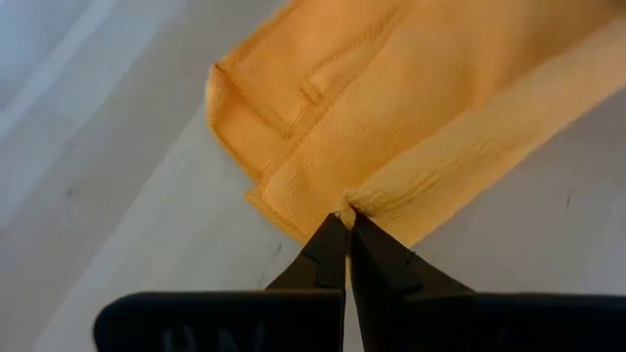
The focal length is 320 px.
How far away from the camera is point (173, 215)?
143 mm

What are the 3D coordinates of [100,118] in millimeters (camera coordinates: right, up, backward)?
(-107, 30, -156)

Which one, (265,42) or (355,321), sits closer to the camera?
(355,321)

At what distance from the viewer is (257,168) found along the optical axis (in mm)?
142

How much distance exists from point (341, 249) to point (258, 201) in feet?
0.228

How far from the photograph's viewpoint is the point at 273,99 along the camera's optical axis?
0.147m

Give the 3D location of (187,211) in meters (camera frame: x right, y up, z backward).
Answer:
(-0.058, -0.015, -0.144)

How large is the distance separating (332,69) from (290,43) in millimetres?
25

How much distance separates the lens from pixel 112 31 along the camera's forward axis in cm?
16.6

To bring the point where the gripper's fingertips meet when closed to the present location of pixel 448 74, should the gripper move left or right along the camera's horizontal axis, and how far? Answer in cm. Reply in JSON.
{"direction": "right", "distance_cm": 4.8}

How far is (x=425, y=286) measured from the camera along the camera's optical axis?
61mm

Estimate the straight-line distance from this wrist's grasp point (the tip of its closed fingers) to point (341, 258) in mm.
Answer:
36

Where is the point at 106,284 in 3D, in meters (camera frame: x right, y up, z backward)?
(-0.092, -0.046, -0.138)

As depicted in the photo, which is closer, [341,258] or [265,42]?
[341,258]

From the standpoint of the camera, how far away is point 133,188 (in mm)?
147

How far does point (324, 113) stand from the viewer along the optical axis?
14.1 cm

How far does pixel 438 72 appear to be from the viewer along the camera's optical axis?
5.48 inches

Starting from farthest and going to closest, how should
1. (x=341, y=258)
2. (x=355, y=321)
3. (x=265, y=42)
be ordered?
(x=265, y=42), (x=355, y=321), (x=341, y=258)

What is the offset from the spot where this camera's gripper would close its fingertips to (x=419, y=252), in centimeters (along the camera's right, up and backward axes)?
(3.4, -1.2, -2.5)

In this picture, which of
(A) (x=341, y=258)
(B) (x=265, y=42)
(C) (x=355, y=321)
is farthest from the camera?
(B) (x=265, y=42)

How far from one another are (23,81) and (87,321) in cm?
12.6

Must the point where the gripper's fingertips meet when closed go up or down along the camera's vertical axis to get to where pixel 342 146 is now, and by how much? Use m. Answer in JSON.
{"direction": "up", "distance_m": 0.033}

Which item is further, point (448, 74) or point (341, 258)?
point (448, 74)

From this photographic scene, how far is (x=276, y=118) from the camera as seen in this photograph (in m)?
0.145

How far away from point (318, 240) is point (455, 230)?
0.256 feet

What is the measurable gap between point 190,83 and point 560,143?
0.580 feet

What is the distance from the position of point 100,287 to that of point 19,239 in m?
0.046
